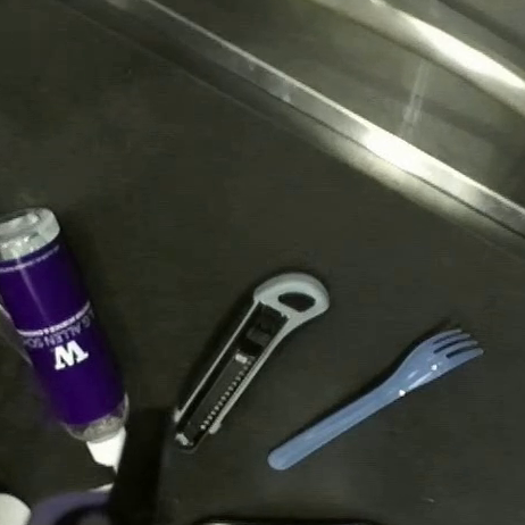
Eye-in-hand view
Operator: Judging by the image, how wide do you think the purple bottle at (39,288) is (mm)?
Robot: 49
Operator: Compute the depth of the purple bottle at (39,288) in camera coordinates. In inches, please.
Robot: 20.4
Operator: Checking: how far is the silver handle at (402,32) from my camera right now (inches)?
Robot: 19.7
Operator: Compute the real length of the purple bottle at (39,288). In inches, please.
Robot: 7.0
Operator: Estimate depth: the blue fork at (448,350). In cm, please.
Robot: 58.1
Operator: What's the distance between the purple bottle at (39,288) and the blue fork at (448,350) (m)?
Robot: 0.279
